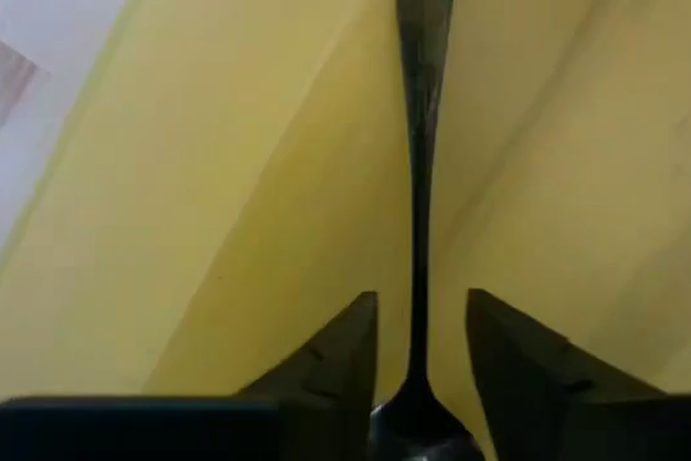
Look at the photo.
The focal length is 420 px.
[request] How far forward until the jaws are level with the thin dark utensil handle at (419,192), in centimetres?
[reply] 3.0 centimetres
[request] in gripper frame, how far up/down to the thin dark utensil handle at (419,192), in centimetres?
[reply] 2.3 centimetres up
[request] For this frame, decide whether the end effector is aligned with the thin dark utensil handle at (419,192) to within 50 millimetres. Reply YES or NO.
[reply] YES
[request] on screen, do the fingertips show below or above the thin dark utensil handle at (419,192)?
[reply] below
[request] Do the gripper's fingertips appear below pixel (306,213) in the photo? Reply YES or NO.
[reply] YES
